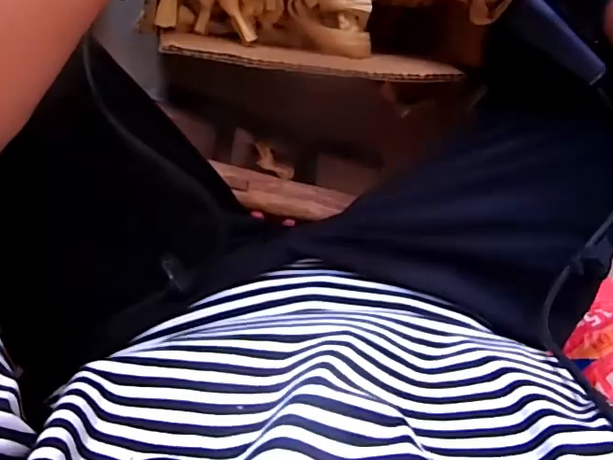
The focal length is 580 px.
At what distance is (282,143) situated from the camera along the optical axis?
2.358 feet

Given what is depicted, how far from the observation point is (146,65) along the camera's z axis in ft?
2.168

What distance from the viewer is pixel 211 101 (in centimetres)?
68.7

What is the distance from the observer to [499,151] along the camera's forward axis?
39.2cm

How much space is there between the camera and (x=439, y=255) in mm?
358

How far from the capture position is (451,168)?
1.338 feet

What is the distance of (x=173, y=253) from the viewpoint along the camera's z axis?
336 millimetres

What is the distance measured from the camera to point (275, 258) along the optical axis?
1.145ft

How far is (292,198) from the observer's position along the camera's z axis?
47.2 cm
